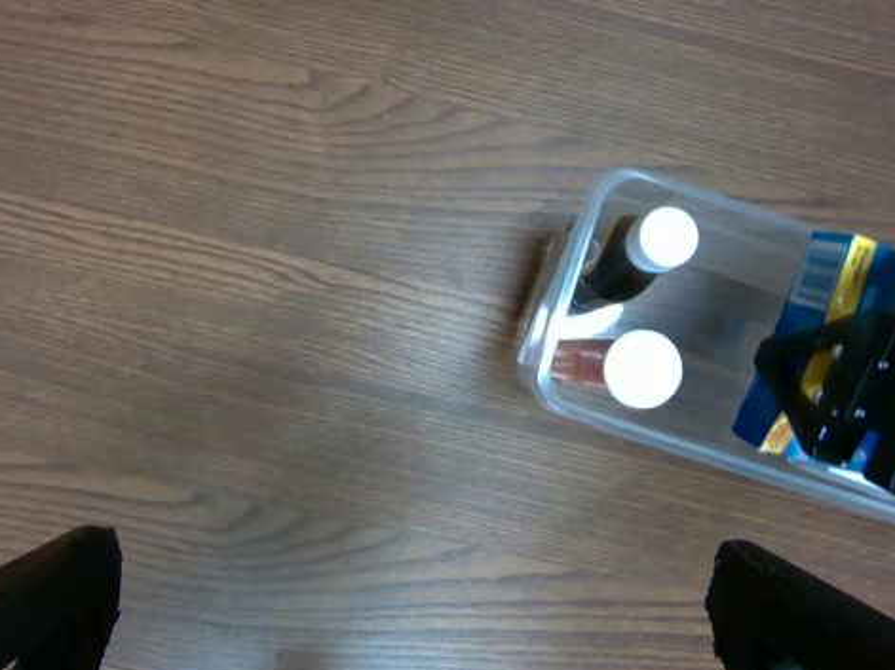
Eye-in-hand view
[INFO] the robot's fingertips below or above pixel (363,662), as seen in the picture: above
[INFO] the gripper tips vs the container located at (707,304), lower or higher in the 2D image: lower
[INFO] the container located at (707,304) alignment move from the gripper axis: 20.0 centimetres to the right / 8.8 centimetres down
